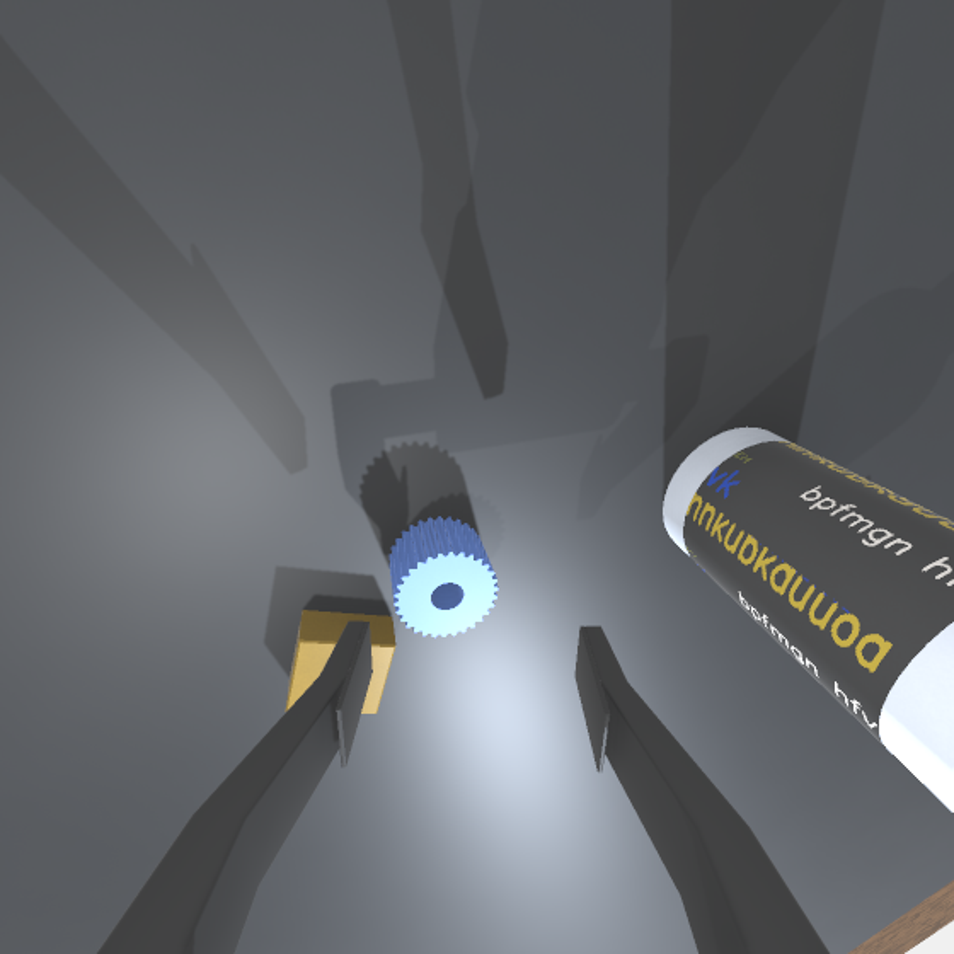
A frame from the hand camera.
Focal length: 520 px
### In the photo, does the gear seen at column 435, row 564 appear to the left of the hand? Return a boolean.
True

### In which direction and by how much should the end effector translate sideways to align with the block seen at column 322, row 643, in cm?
About 5.4 cm left, I think.

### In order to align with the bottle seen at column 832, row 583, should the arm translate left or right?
right

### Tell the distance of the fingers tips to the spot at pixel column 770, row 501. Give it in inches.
My estimate: 4.2 in.

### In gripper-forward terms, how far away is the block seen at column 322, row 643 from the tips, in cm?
Roughly 2.0 cm ahead of the tips.

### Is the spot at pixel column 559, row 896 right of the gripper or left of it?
Looks like right.

